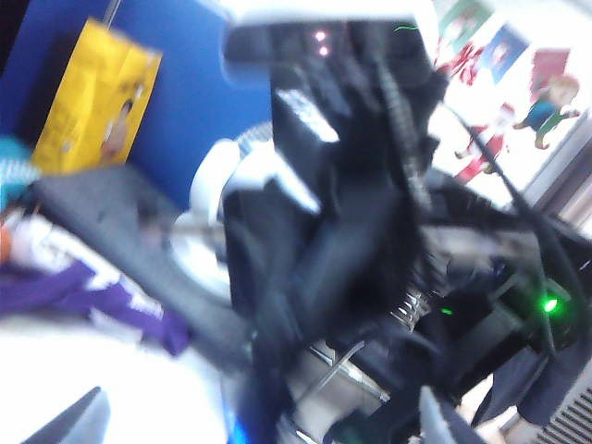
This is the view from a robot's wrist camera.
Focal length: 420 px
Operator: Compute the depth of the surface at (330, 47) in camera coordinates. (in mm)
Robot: 144 millimetres
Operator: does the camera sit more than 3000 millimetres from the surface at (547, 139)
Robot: no
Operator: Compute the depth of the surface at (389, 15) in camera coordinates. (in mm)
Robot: 137 millimetres
